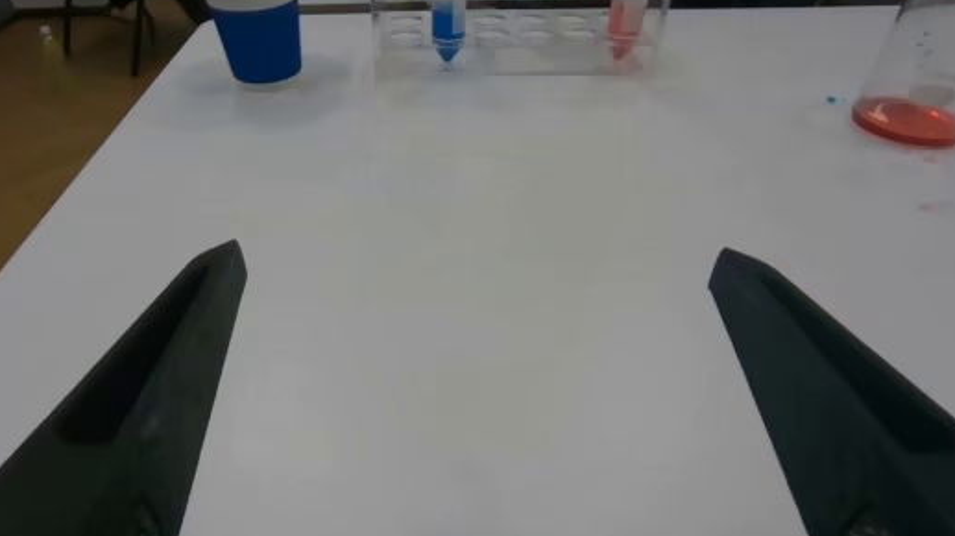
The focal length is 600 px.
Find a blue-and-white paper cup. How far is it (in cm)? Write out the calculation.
Position in the image: (261, 2)
Edge pixels: (217, 22), (298, 18)
Size in pixels = √((298 − 217)² + (22 − 18)²) = 81 px
Physical size ≈ 6.2 cm
Distance = focal length × physical size ÷ size in pixels = 600 × 6.2 ÷ 81 = 45.9 cm
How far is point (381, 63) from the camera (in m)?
0.507
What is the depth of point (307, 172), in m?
0.408
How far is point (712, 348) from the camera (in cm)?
28.8
